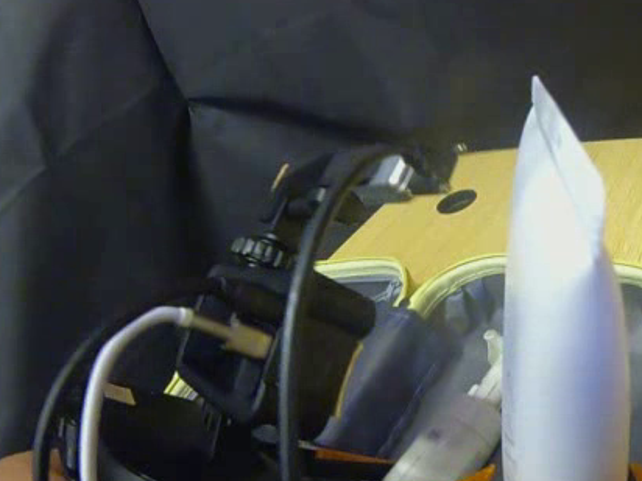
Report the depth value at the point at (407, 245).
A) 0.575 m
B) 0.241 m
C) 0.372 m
A
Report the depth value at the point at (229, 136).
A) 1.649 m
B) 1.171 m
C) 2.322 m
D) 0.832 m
D
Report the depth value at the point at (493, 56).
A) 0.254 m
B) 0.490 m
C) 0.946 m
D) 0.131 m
B
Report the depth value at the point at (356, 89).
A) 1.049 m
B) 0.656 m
B
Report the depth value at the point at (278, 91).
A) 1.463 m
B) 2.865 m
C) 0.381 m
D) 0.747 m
D
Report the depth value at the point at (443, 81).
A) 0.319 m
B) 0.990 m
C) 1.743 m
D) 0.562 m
D
